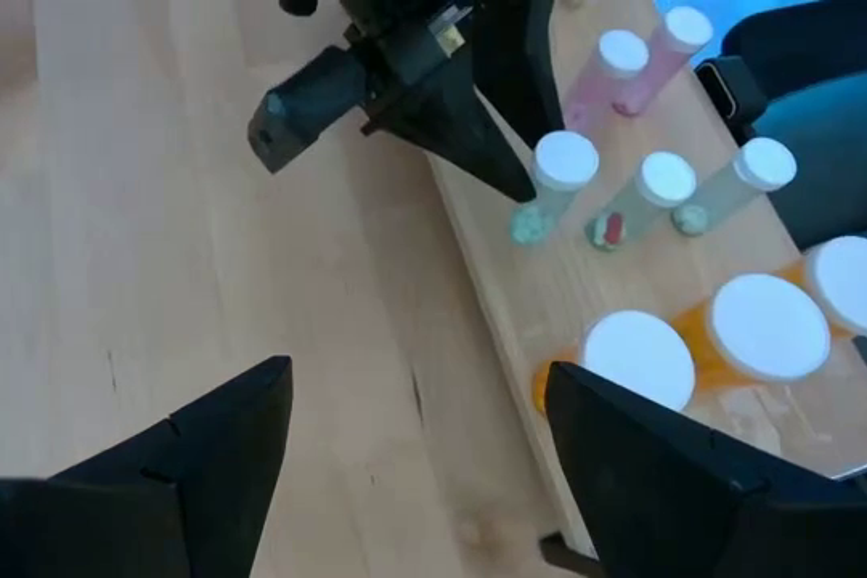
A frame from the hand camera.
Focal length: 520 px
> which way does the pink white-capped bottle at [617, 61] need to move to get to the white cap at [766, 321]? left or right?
right
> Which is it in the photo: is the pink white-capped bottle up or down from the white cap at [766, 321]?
up
